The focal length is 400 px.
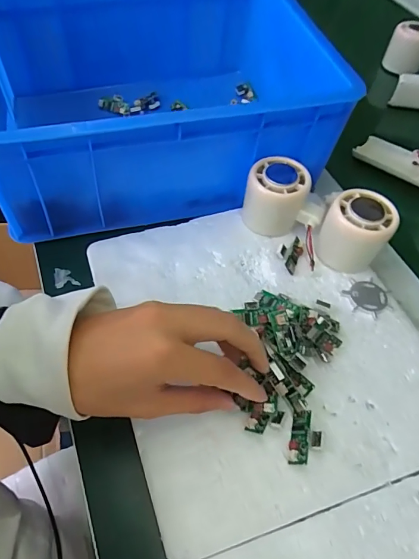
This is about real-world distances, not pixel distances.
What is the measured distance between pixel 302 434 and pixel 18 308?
212 mm

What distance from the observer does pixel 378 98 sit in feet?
2.282

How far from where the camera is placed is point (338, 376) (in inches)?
12.77

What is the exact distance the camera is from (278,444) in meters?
0.287

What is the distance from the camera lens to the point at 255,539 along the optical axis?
257 millimetres

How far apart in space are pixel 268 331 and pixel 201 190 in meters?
0.162

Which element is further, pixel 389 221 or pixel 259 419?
pixel 389 221

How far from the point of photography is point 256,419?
0.287 meters

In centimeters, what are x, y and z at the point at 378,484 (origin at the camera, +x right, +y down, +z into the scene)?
(11.3, 14.0, 28.1)

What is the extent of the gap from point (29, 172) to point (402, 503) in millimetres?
368

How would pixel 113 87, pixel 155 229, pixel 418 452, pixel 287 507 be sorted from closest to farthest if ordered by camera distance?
pixel 287 507, pixel 418 452, pixel 155 229, pixel 113 87

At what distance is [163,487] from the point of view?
266mm

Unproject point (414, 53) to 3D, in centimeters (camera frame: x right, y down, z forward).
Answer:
(30.0, -33.4, 62.8)

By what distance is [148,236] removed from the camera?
15.57 inches

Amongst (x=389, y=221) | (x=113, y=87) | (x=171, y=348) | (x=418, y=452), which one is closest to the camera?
(x=171, y=348)

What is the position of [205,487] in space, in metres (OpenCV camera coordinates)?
(-0.004, 0.140, 0.268)

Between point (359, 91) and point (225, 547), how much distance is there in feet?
1.187

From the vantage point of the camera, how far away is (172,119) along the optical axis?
31.6cm

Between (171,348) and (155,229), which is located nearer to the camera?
(171,348)

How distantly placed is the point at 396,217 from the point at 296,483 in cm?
23.1

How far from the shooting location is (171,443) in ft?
0.920

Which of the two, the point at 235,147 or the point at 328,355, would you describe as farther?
the point at 235,147

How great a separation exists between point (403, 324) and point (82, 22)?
0.464m
